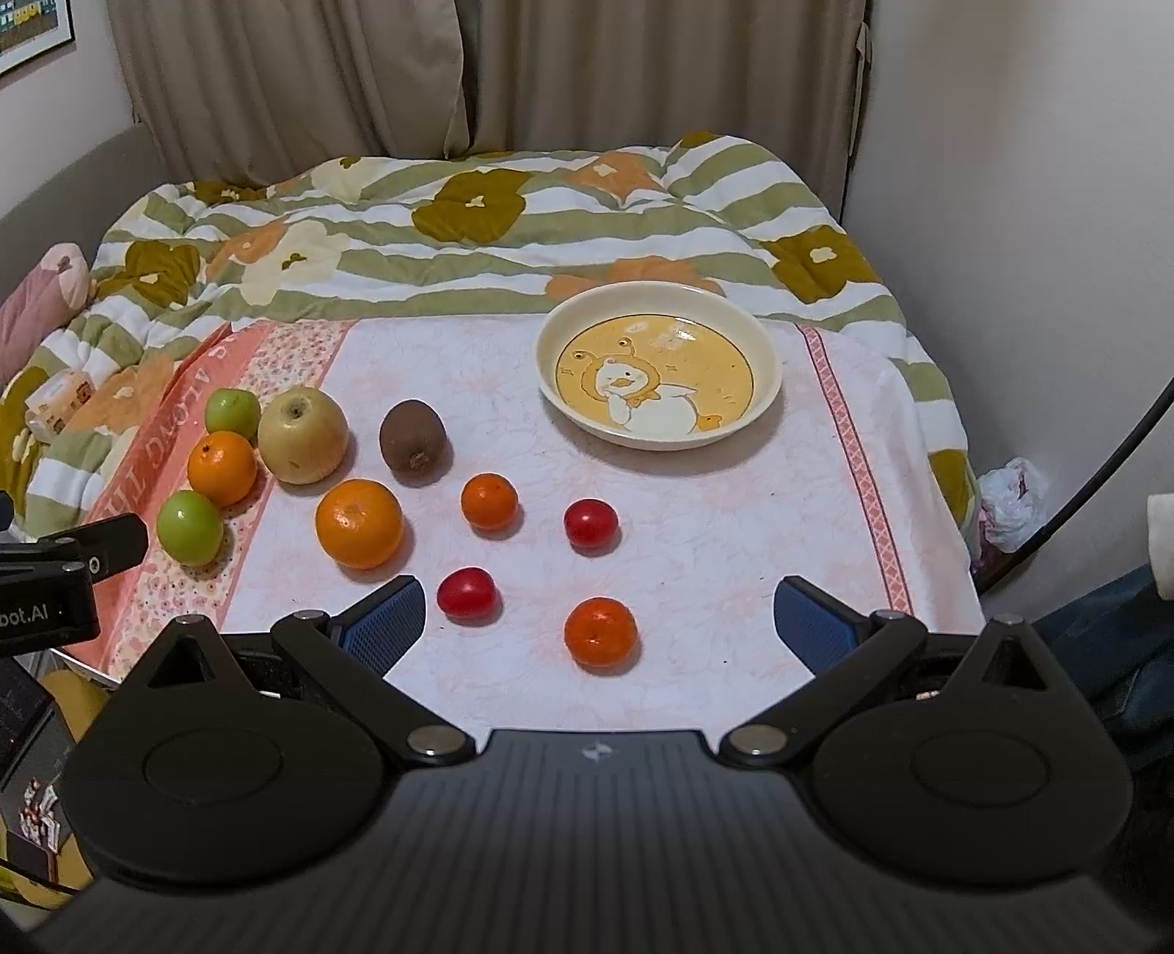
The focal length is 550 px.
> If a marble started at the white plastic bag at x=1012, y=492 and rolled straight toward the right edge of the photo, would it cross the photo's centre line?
no
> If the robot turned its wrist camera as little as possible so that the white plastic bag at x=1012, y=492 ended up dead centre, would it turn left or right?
right
